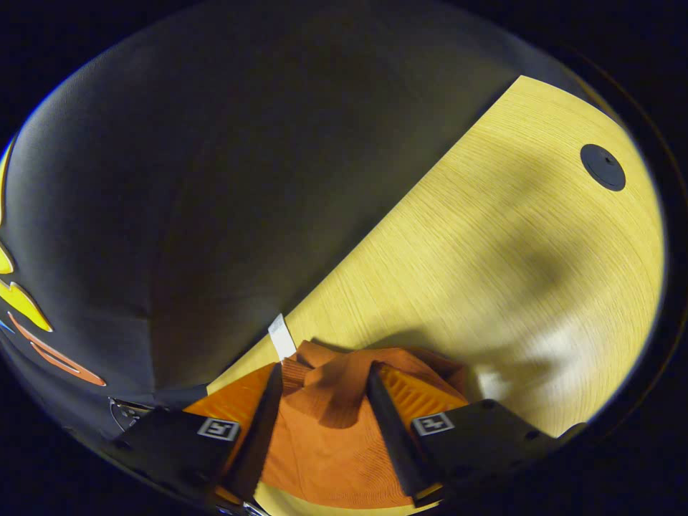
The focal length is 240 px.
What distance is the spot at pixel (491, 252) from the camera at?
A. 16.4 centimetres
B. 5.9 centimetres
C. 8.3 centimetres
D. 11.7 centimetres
A
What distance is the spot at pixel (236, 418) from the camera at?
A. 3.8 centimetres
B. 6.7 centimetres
B
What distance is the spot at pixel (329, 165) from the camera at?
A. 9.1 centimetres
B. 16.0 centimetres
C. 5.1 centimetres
B
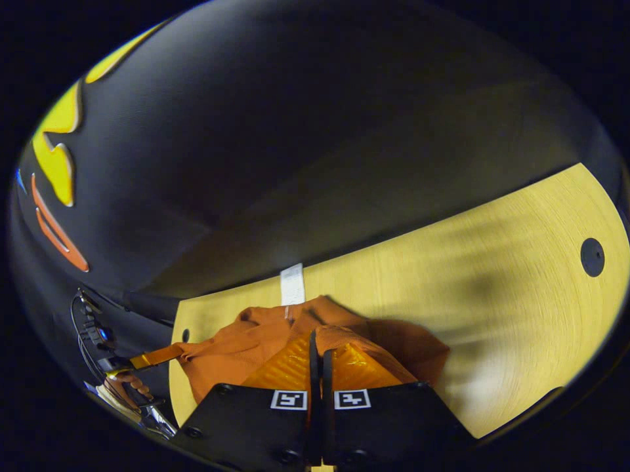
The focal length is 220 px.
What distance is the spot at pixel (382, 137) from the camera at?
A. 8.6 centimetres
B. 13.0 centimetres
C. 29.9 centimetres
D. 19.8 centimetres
B
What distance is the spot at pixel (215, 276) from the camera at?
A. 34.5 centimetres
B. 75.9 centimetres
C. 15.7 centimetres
A
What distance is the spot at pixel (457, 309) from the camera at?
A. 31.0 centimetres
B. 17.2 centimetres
B
